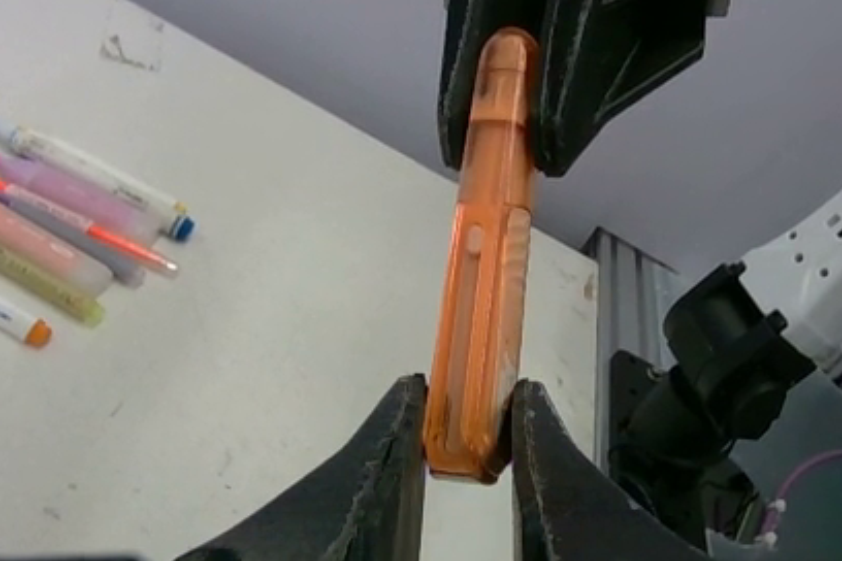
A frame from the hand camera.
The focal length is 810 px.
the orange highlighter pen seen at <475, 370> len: 8.1 cm
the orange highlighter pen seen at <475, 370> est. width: 1.4 cm
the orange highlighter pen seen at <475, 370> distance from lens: 13.4 cm
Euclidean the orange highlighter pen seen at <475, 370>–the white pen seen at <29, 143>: 46.7 cm
